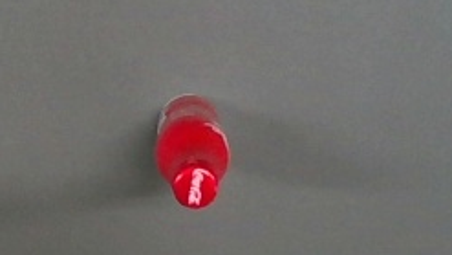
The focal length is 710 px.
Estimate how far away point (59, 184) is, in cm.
62.7
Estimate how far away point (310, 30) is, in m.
0.591
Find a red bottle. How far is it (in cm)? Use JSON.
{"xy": [191, 140], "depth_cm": 46.9}
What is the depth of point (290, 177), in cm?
62.0
